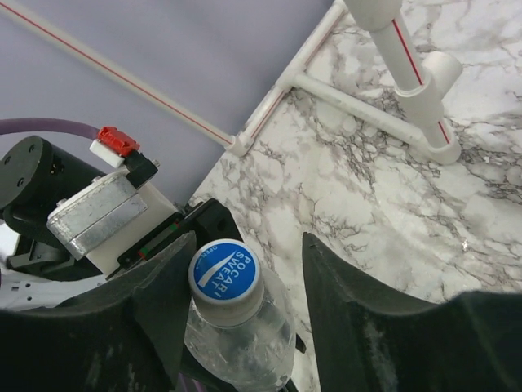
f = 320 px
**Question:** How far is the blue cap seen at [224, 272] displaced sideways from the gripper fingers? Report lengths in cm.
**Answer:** Left by 0.9 cm.

